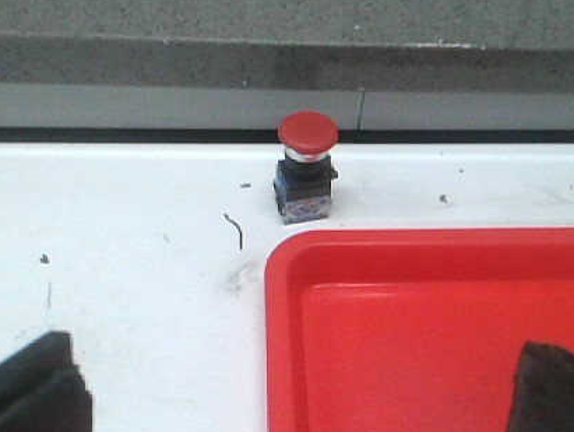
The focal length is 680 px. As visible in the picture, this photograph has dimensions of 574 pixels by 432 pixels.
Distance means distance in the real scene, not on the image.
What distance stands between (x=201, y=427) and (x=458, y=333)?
165mm

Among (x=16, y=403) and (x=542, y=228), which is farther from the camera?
(x=542, y=228)

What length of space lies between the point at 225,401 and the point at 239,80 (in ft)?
0.734

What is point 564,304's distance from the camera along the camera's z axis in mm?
438

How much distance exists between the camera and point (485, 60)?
0.478m

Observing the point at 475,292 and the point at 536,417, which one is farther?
the point at 475,292

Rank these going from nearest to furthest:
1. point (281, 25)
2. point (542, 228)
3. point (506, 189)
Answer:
point (542, 228) < point (281, 25) < point (506, 189)

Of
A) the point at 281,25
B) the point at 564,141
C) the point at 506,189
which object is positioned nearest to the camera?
the point at 281,25

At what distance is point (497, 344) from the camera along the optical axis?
416mm

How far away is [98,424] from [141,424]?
0.076 feet

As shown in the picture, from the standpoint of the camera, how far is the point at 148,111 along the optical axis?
20.26 inches

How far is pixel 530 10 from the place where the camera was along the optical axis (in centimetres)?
50.5

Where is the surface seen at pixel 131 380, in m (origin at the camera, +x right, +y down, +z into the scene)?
(-0.088, 0.094, 0.394)

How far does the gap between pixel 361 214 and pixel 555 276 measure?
0.448 feet

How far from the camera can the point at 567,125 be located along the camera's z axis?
21.45 inches

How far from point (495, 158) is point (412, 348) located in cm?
19.5

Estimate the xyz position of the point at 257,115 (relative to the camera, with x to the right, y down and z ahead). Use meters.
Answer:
(-0.022, -0.077, 0.524)

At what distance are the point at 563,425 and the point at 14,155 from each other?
490 millimetres

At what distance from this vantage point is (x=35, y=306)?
0.426 m

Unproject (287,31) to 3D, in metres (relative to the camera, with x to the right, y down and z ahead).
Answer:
(0.000, -0.126, 0.472)

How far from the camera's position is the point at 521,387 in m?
0.102

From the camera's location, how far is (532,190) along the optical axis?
1.675ft
